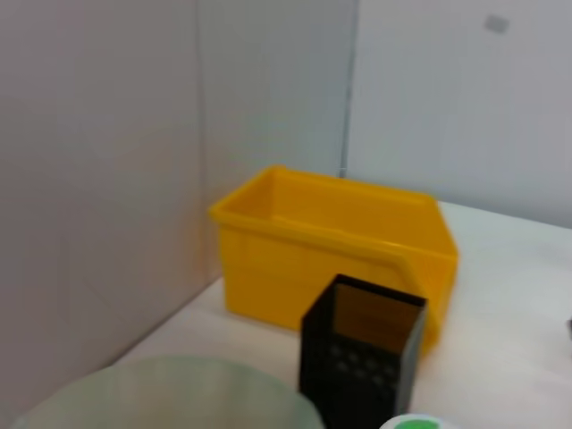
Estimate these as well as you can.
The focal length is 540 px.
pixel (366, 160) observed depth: 889 mm
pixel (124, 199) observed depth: 447 mm
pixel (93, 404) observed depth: 373 mm
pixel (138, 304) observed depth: 496 mm
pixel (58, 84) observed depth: 363 mm
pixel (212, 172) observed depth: 556 mm
